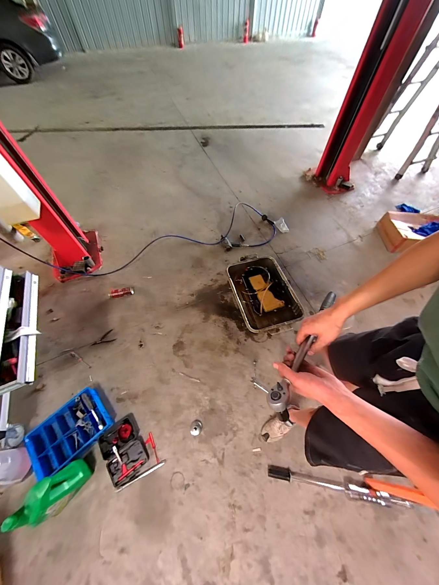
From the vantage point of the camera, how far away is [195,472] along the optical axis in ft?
3.519

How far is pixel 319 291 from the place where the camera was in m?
1.718

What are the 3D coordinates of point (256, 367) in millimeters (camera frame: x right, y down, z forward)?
(252, 513, 1380)

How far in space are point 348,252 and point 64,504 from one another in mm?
2632

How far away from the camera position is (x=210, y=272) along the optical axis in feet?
6.201

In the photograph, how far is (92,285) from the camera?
1871 mm

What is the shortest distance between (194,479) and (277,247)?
6.188 feet

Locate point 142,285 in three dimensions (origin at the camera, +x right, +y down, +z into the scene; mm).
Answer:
(-711, -61, 1856)

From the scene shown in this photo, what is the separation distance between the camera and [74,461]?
1056mm

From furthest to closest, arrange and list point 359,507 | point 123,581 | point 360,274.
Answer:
point 360,274 → point 359,507 → point 123,581

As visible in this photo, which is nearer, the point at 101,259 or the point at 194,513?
the point at 194,513

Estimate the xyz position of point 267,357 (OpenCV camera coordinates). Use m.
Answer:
(0.343, 0.461, 1.437)

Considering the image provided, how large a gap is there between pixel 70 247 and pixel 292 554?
248.5 cm

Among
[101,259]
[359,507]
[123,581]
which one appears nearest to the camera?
[123,581]

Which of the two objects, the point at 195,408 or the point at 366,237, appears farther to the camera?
the point at 366,237

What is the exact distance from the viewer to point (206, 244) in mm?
2105

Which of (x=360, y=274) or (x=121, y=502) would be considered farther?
(x=360, y=274)

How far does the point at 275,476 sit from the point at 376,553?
493 millimetres

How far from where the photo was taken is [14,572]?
902 millimetres

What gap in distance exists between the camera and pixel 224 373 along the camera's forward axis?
1356 mm

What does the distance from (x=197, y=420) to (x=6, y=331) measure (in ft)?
3.479

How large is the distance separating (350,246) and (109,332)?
234.0 centimetres

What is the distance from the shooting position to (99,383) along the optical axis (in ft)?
4.521
